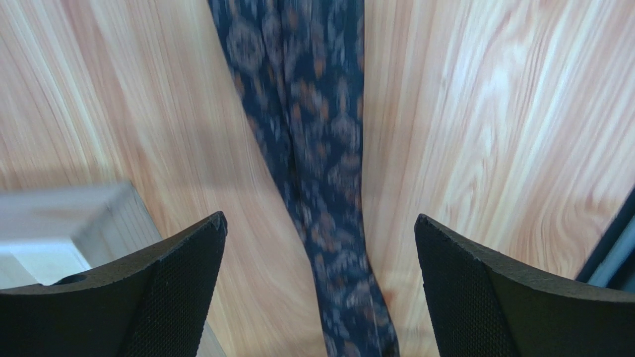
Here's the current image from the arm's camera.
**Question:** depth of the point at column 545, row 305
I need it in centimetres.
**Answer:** I'd estimate 6 cm.

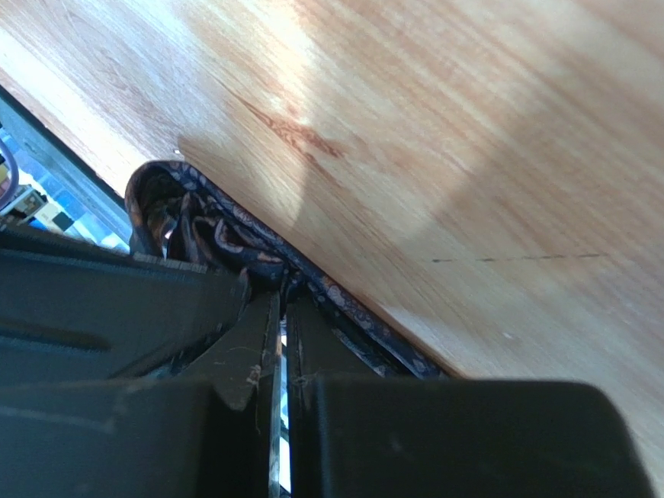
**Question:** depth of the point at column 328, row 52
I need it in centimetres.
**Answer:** I'd estimate 6 cm.

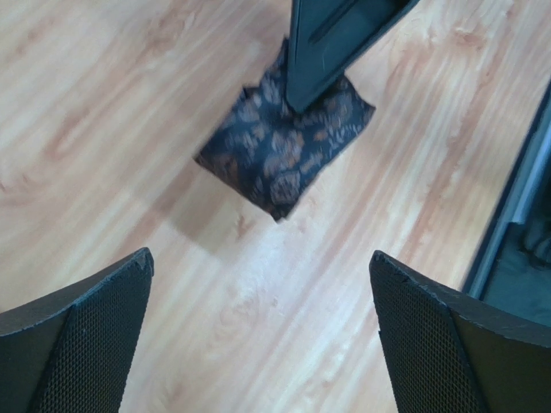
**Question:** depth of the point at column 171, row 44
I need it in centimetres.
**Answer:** I'd estimate 34 cm.

